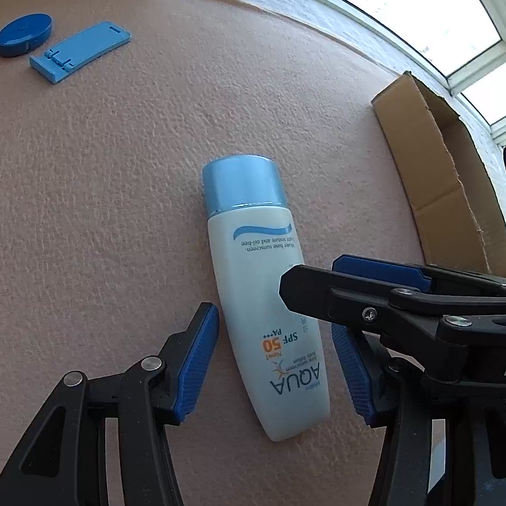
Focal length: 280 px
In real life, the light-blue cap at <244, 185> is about 3.9 cm long.
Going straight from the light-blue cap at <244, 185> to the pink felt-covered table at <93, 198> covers 7.7 cm.
